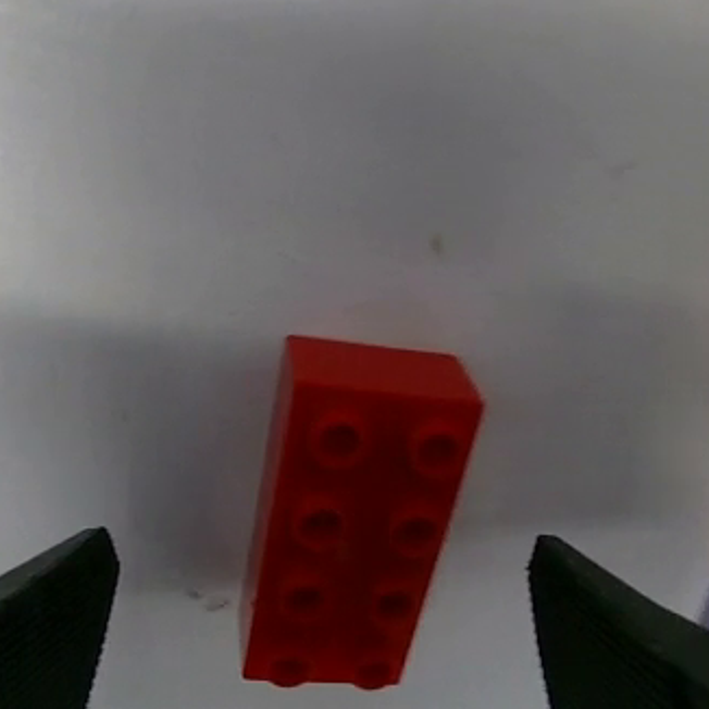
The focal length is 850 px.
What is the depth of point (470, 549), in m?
0.175
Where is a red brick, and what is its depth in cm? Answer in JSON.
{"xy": [359, 510], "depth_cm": 14.1}
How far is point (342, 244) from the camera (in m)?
0.138
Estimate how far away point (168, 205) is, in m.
0.131
